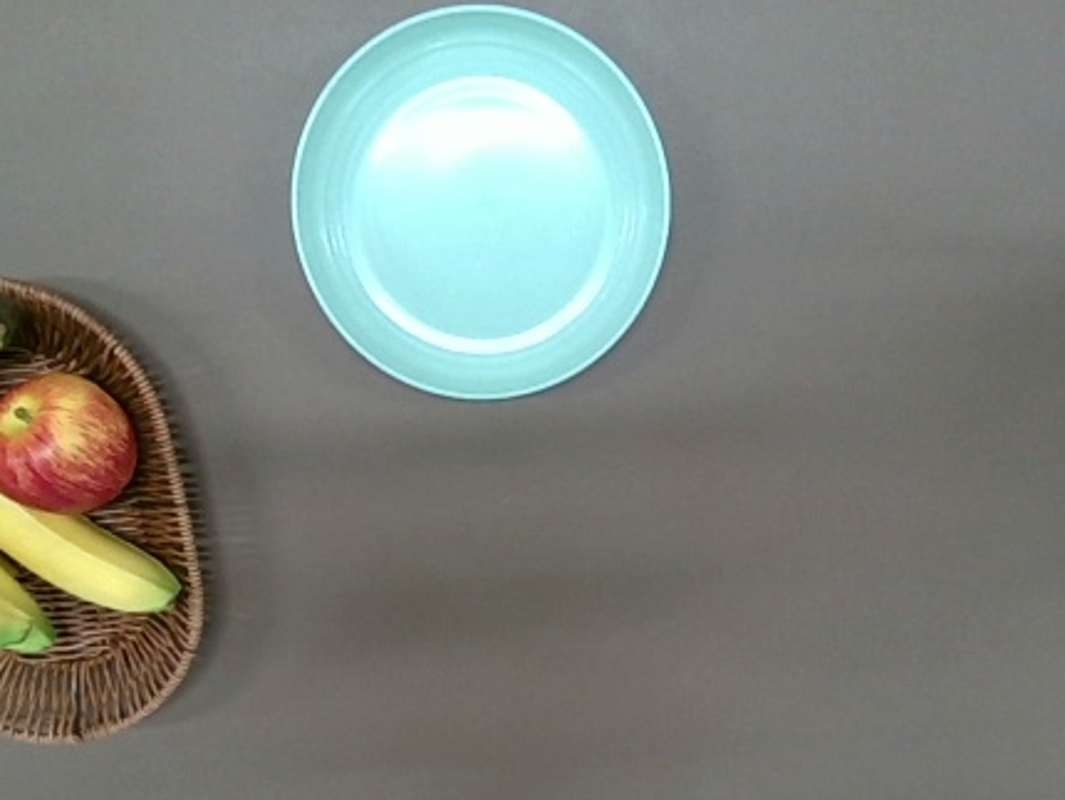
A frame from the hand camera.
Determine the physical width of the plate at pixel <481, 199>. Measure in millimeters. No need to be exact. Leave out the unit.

198

